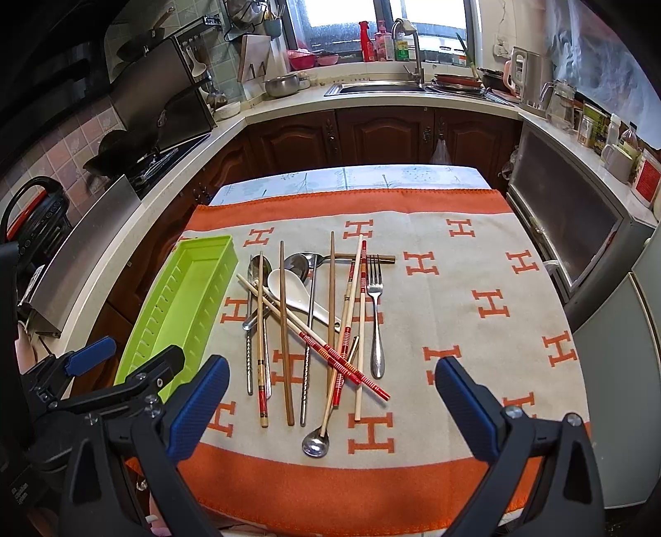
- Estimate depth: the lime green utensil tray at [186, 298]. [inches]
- approximately 14 inches
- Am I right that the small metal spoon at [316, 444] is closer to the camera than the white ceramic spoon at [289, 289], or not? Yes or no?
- yes
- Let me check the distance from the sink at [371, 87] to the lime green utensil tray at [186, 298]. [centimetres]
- approximately 113 centimetres
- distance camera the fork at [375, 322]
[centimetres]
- approximately 29 centimetres
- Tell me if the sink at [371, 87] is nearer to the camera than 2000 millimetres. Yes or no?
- yes
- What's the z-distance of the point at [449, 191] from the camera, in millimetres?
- approximately 441 millimetres
